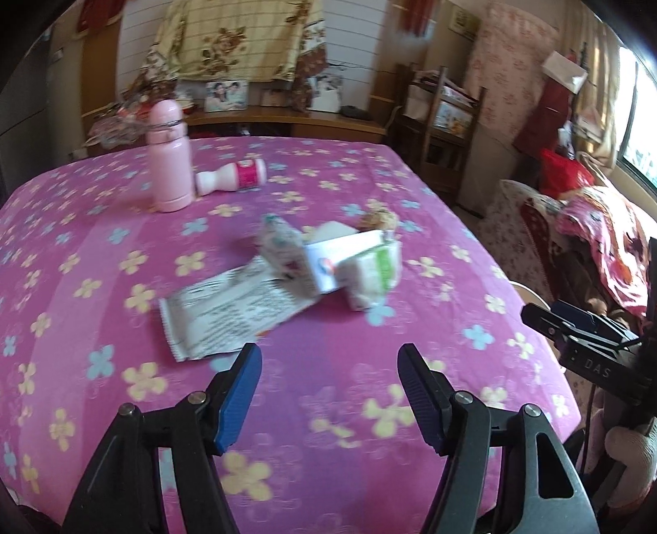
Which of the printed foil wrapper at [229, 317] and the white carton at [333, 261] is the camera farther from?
The white carton.

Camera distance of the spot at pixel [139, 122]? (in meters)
~0.910 meters.

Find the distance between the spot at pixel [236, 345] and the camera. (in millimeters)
~192 millimeters.

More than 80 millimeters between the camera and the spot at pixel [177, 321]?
Yes.

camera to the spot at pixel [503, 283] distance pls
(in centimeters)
~34.2 centimeters.

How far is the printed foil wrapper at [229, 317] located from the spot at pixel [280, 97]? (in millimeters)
~1618 millimeters.

